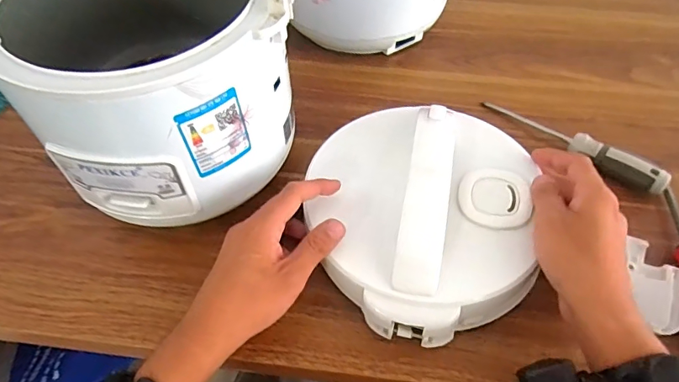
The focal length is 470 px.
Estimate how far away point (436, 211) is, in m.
0.348
